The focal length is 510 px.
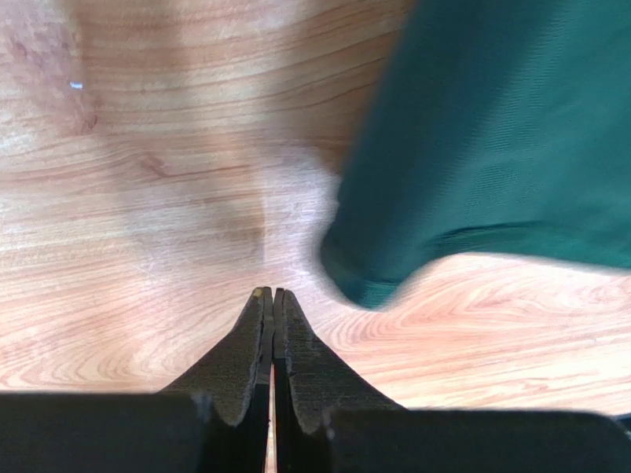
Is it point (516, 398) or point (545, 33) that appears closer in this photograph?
point (545, 33)

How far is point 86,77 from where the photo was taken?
0.334 ft

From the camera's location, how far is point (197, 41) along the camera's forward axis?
0.103 m

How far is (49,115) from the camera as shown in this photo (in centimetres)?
10.5

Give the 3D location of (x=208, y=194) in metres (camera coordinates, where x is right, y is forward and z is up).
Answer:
(-0.028, 0.133, 0.011)

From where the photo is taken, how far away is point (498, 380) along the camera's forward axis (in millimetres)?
273

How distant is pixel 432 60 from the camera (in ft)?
0.388

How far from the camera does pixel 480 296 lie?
0.674 ft

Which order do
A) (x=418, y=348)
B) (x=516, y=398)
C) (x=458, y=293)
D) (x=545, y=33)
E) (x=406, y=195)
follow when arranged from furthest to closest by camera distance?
(x=516, y=398)
(x=418, y=348)
(x=458, y=293)
(x=406, y=195)
(x=545, y=33)

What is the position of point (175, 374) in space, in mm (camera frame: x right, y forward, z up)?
(-54, 193, -53)

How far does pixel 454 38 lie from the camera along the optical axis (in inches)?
4.52

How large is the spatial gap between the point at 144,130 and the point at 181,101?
1.1 centimetres

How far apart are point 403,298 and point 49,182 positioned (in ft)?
0.418

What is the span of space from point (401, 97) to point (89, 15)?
0.234 ft

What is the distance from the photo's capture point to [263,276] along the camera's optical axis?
16.3 cm

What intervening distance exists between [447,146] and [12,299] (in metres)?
0.130

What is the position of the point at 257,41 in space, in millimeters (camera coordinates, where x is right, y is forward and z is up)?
(-12, 106, 41)

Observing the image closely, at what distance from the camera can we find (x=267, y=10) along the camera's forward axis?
0.335 feet

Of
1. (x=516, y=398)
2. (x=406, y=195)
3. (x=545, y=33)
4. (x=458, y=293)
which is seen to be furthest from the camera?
(x=516, y=398)

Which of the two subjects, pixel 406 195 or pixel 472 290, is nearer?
pixel 406 195

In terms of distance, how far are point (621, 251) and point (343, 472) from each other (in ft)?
0.659

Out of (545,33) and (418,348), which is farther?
(418,348)

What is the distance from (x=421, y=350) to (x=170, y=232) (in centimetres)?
13.3
